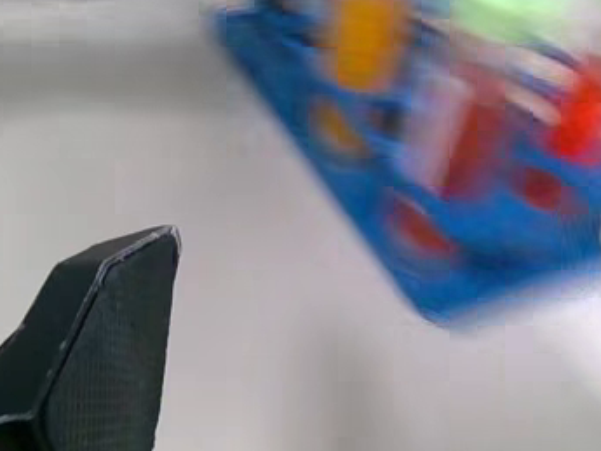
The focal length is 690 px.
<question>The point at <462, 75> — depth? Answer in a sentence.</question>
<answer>Seen from the camera, the point at <462, 75> lies at a depth of 0.223 m.</answer>
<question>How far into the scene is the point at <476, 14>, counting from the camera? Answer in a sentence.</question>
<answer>The point at <476, 14> lies at roughly 0.200 m from the camera.</answer>
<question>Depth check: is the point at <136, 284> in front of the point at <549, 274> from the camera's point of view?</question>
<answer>yes</answer>
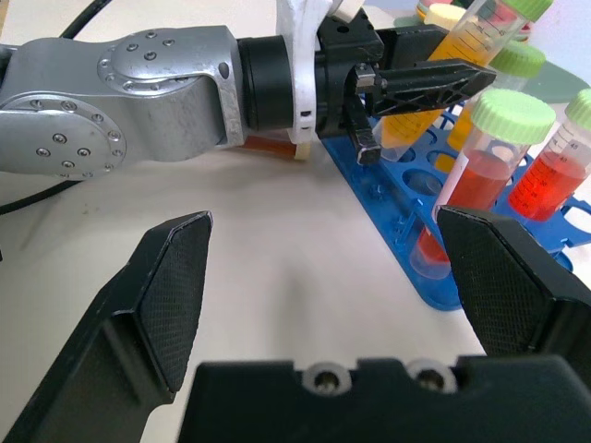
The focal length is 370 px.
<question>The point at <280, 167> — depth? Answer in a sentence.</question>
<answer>Seen from the camera, the point at <280, 167> lies at a depth of 0.295 m.</answer>
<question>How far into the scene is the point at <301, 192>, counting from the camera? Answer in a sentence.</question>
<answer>The point at <301, 192> lies at roughly 0.278 m from the camera.</answer>
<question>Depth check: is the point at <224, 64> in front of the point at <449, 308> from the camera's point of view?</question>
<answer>yes</answer>
